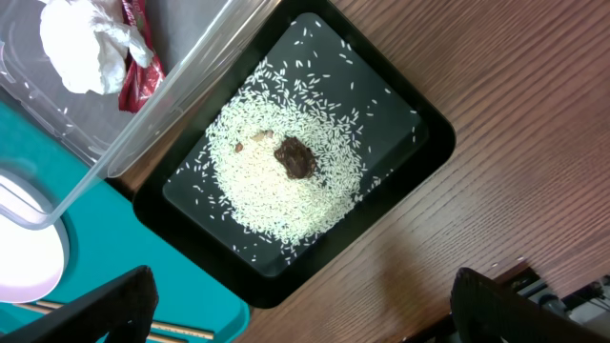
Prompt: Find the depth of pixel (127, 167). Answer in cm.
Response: 33.4 cm

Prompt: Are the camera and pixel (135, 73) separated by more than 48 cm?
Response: No

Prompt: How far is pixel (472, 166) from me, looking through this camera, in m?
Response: 0.305 m

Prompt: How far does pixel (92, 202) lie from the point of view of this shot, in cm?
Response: 35.5 cm

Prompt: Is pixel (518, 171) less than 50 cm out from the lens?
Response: Yes

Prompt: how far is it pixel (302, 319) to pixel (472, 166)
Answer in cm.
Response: 27.0 cm

